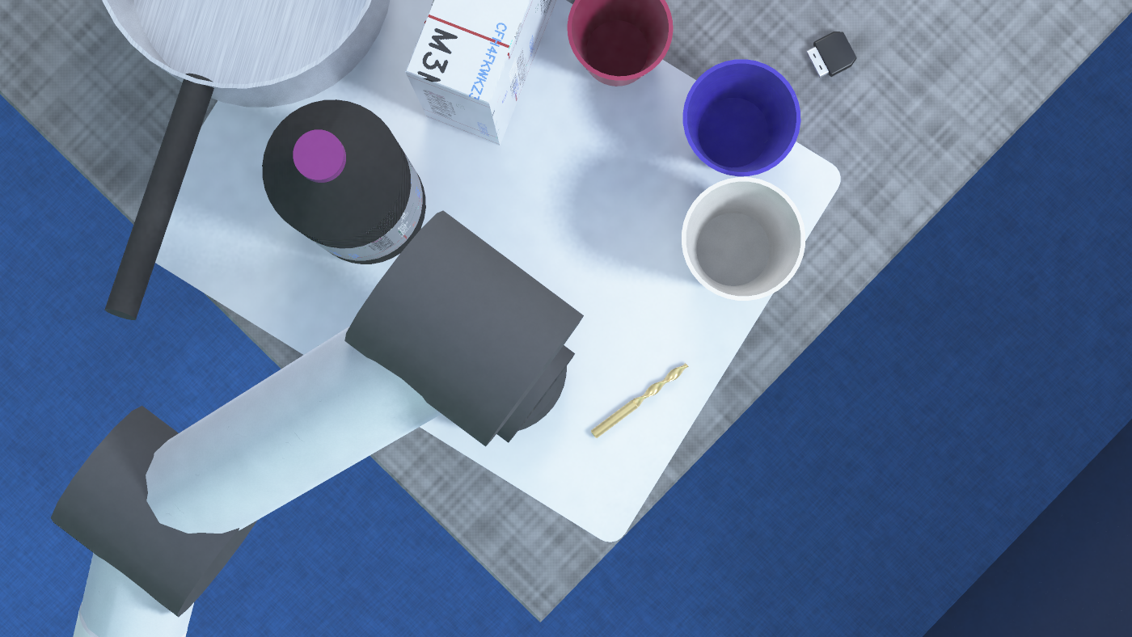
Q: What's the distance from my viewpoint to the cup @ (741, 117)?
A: Around 164 centimetres.
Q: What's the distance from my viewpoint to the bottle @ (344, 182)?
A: Around 136 centimetres.
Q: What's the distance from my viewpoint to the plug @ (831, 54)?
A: Around 164 centimetres.
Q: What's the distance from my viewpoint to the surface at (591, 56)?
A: Around 164 centimetres.
